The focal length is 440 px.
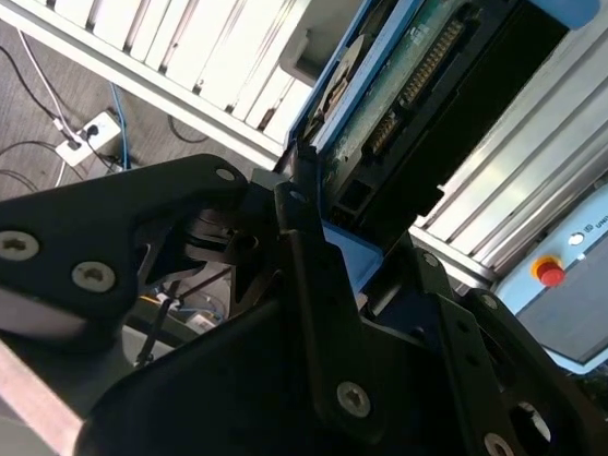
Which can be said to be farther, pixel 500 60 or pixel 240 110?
pixel 240 110

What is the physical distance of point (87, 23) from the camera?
1.430 feet

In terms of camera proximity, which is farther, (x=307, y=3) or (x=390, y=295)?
(x=307, y=3)

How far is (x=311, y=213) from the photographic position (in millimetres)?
112

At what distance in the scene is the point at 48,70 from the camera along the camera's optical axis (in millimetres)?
1294

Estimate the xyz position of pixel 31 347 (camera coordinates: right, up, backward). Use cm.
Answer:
(-4.0, -1.8, -6.4)

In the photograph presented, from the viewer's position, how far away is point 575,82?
443 mm

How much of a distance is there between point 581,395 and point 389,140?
77 millimetres

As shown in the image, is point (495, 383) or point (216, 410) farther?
point (495, 383)

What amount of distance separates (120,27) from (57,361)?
1.498ft

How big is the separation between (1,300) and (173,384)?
0.089 ft

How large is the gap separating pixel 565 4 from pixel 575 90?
0.435 metres

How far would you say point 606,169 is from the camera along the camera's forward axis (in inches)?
19.50

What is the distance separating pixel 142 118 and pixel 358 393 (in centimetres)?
144.7

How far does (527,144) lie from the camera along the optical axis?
484 millimetres

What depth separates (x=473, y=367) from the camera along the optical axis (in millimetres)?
85

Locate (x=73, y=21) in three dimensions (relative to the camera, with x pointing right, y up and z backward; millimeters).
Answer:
(-234, 210, -434)

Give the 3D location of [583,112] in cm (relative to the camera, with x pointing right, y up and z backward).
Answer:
(30.6, 12.6, -46.1)

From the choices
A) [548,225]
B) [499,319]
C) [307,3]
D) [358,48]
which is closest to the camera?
[499,319]

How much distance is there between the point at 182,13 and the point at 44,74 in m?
1.129

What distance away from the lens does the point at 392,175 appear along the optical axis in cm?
12.1

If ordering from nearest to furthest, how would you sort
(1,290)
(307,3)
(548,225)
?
(1,290) < (307,3) < (548,225)

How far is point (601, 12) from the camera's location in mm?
406
